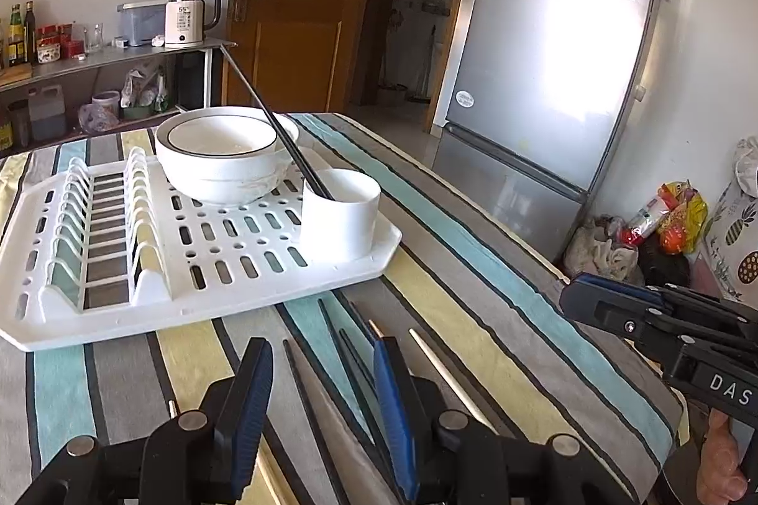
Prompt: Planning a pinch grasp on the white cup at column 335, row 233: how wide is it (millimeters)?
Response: Best guess: 63 mm.

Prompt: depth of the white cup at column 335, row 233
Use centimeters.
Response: Approximately 32.5 cm.

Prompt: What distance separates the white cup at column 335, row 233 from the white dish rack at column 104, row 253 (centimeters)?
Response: Best guess: 21.5 cm.

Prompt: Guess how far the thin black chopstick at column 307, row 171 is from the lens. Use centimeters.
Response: 33.4 cm or so.

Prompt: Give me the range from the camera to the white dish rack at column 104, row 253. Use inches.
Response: About 12.3 in from the camera.

